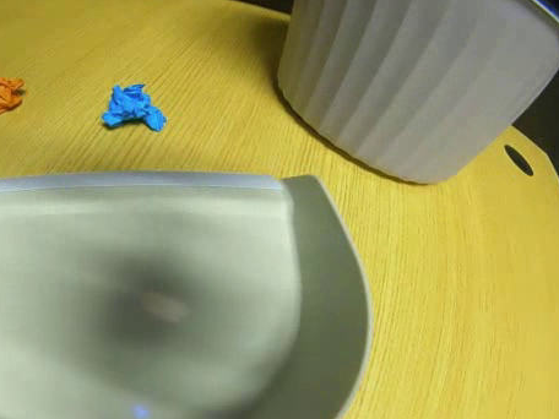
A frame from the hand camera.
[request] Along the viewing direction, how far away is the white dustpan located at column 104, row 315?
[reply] 145 mm
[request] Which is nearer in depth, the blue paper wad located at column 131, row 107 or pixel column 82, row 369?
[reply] pixel column 82, row 369
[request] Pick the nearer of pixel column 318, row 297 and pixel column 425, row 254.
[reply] pixel column 318, row 297
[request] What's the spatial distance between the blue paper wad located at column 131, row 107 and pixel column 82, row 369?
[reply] 207 mm
